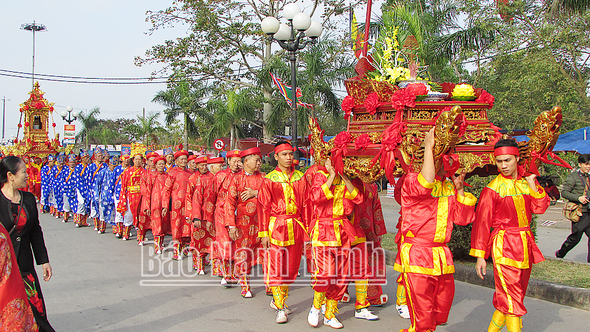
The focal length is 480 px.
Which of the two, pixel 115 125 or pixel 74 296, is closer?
pixel 74 296

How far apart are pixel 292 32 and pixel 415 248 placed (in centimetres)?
682

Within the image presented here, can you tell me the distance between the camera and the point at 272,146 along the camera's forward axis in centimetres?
1714

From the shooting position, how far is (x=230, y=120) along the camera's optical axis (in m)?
21.3

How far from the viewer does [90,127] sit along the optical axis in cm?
5953

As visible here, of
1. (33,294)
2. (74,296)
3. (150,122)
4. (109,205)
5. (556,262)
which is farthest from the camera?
(150,122)

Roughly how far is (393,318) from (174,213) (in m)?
4.62

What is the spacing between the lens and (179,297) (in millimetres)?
6105

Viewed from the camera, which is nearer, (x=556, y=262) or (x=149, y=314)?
(x=149, y=314)

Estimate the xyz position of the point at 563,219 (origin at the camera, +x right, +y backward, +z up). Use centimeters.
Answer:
(715, -1284, -141)

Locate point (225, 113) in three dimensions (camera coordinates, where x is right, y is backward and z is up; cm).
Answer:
(-307, -2122, 231)

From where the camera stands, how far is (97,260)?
830 centimetres

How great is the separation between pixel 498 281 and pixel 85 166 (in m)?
11.6

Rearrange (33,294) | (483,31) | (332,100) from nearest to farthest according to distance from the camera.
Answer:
(33,294), (483,31), (332,100)

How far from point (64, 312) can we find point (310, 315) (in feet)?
9.24

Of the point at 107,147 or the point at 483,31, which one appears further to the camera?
the point at 107,147

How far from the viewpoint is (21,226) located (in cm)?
382

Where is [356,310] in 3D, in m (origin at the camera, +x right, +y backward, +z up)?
(0.68, -5.32, -1.59)

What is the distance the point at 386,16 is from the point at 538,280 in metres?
10.5

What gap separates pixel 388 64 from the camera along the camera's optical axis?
198 inches

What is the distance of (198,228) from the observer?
7543 millimetres

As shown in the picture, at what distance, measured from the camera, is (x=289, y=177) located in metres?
5.57

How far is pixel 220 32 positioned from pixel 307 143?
23.5ft
